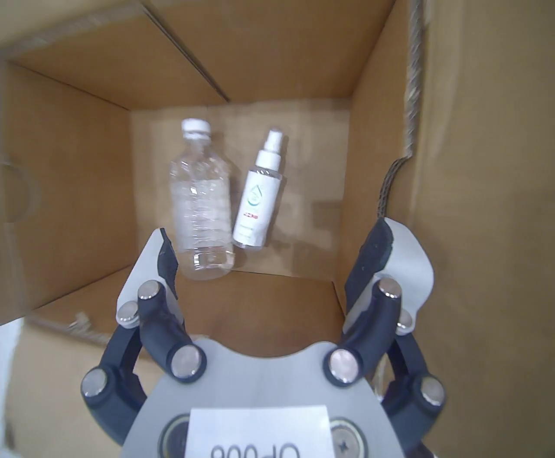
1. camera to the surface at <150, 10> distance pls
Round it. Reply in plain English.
The surface at <150, 10> lies at roughly 11 cm from the camera.
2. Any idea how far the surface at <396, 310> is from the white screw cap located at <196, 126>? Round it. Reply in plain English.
The distance separating the surface at <396, 310> and the white screw cap located at <196, 126> is roughly 23 cm.
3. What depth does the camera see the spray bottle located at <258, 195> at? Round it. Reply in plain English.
The spray bottle located at <258, 195> lies at roughly 22 cm from the camera.
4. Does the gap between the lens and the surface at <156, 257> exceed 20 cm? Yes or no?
no
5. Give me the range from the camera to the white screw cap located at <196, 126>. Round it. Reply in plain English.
From the lens, the white screw cap located at <196, 126> is about 22 cm away.
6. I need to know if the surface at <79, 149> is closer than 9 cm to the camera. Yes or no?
no
